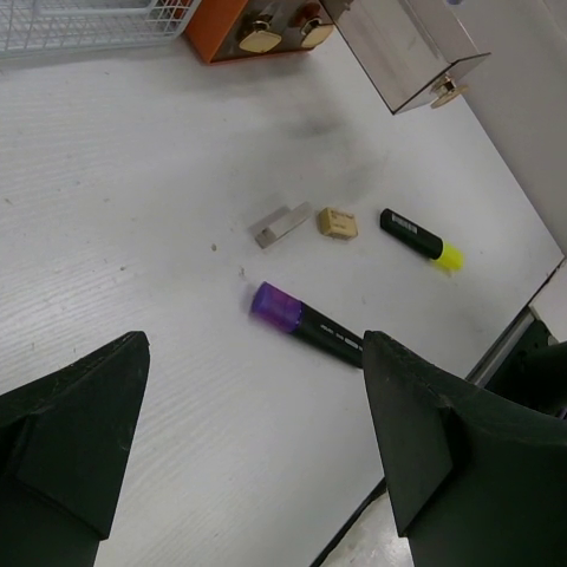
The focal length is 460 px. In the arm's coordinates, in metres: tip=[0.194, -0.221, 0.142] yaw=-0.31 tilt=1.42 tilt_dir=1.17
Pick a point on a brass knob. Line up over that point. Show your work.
Brass knob: pixel (260, 40)
Going straight down, the gripper lands at: (124, 423)
Offset right in the picture ~ 0.054 m
Offset up in the picture ~ 0.323 m
Picture right, in the arm's axes = (cos(yaw), sin(yaw)) = (cos(-0.31), sin(-0.31)) = (0.952, -0.305)
Picture up, in the arm's axes = (-sin(yaw), cos(yaw)) = (0.305, 0.952)
Move = offset right * picture right + offset up * picture up = 0.054 * (0.952, -0.305) + 0.323 * (0.305, 0.952) = (0.150, 0.291) m
Target = tip + move = (0.194, -0.221) + (0.150, 0.291) = (0.344, 0.070) m
Distance to move = sqrt(0.150**2 + 0.291**2) = 0.327 m
Already lined up (within 0.02 m)? 0.327 >= 0.02, so no
